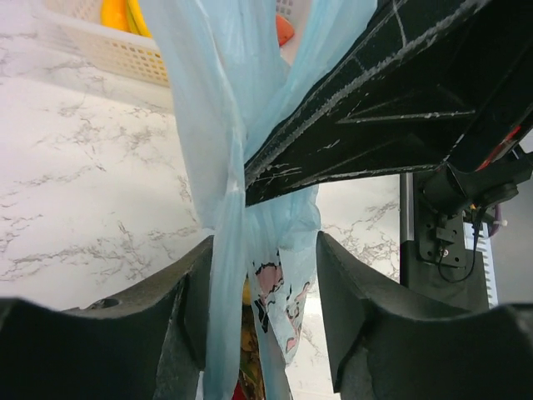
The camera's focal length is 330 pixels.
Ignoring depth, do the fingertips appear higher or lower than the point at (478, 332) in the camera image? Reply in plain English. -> In the camera image, the fingertips appear higher than the point at (478, 332).
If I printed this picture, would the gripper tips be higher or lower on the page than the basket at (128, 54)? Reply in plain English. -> The gripper tips are lower in the picture.
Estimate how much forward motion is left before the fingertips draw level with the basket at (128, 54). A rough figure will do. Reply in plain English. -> The basket: 0.32 m.
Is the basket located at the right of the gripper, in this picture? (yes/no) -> No.
